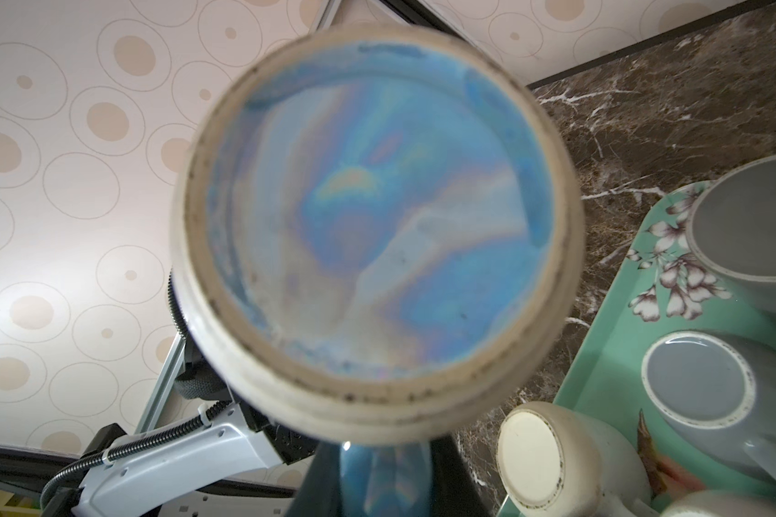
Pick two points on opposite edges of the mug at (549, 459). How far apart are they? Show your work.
True span ≈ 11.8 cm
Opposite edges: (497, 459), (639, 459)
Apparent span = 639 - 497 = 142 px
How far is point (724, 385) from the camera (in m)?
0.17
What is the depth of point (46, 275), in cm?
52.0
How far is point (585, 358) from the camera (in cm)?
33.1
